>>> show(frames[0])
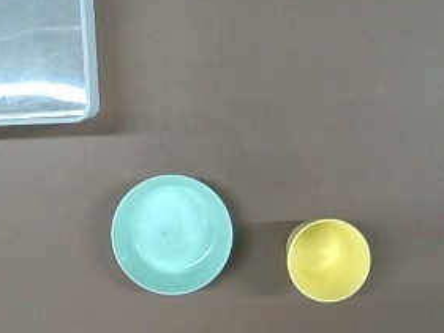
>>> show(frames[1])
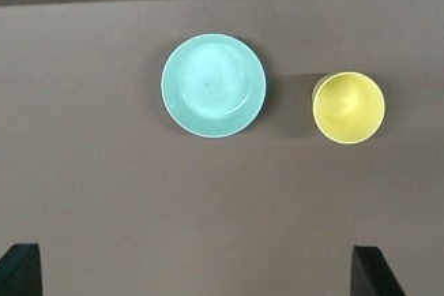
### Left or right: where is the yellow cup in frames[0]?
right

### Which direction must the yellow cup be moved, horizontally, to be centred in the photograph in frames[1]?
left

